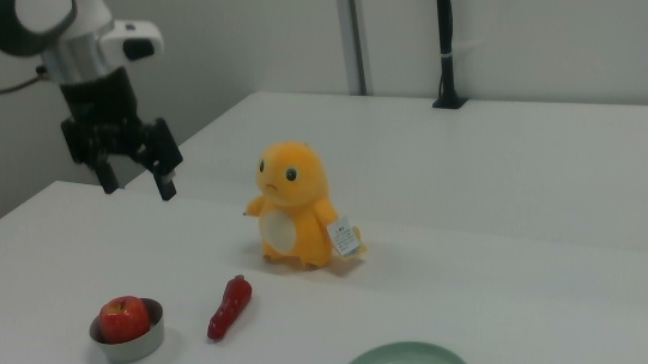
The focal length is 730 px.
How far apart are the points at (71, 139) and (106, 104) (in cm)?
10.8
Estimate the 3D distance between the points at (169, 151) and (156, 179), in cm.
3.8
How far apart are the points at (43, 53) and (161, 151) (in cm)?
15.9
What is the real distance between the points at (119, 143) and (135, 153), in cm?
2.2
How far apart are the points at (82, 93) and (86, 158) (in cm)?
12.9
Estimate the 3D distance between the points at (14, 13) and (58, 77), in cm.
12.9
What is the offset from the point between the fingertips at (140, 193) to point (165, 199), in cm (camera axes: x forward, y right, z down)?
-3.0, 3.9, 1.0
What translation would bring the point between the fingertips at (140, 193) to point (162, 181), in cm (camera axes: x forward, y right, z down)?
-4.2, 3.8, -1.1
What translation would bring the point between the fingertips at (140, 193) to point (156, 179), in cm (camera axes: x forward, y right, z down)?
-4.7, 3.2, -1.3
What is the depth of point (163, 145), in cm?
84.5
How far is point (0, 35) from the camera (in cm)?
66.6
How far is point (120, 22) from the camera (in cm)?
82.2
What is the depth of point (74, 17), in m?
0.750
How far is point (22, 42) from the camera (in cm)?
68.2
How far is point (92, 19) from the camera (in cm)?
76.7
